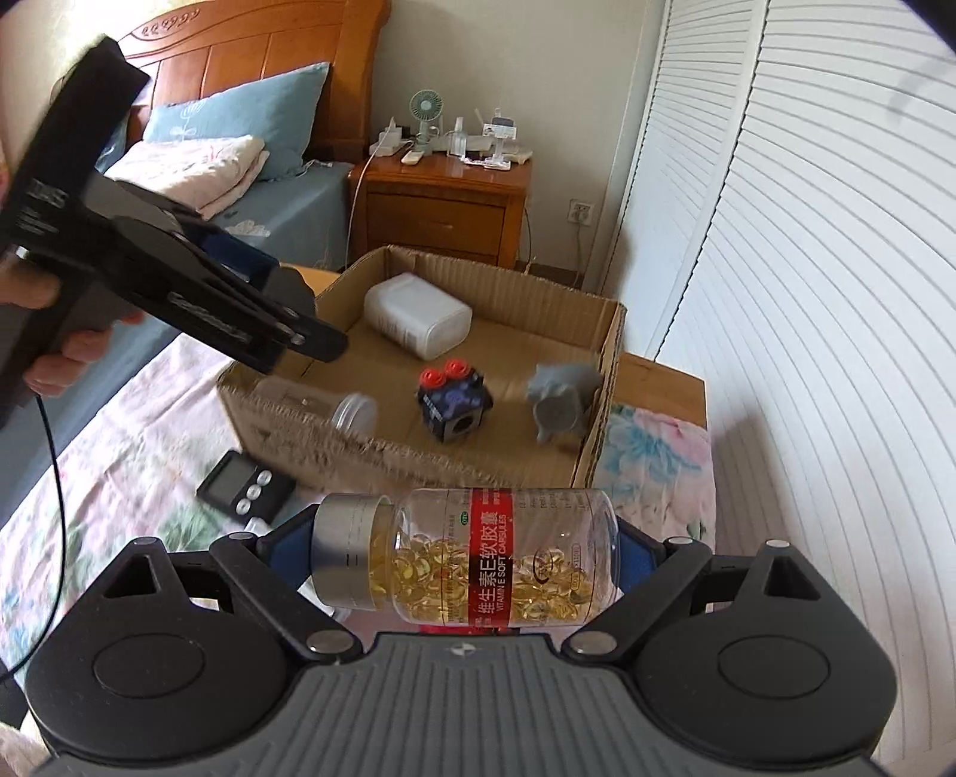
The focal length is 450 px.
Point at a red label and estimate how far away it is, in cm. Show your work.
Location: (493, 511)
Edge pixels: (469, 557), (512, 558)
Apparent size = √((512 − 469)² + (558 − 557)²) = 43 px
Actual size ≈ 1.1 cm
Distance from the camera = focal length × actual size / apparent size = 450 × 1.1 / 43 = 11.5 cm
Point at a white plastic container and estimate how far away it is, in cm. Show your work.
Location: (406, 308)
Edge pixels: (371, 288), (461, 342)
Apparent size = √((461 − 371)² + (342 − 288)²) = 105 px
Actual size ≈ 9.9 cm
Distance from the camera = focal length × actual size / apparent size = 450 × 9.9 / 105 = 42.4 cm
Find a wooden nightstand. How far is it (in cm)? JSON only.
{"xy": [446, 206], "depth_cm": 108.5}
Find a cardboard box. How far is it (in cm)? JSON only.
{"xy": [529, 322], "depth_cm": 44.4}
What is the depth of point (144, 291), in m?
0.118
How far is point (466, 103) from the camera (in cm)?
119.2
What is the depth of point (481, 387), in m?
0.340
